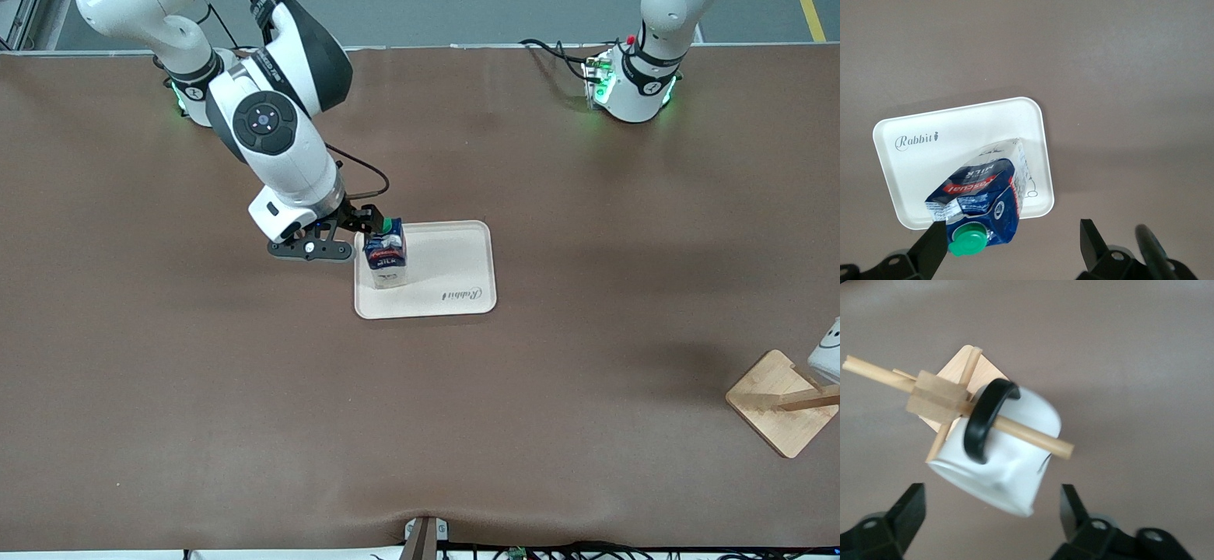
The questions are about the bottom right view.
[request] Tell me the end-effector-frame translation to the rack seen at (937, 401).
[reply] 31 mm left; 64 mm up; 10 mm back
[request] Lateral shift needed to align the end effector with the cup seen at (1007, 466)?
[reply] 9 mm right
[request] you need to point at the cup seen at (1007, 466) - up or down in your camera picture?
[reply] up
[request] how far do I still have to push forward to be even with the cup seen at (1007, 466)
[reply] 29 mm
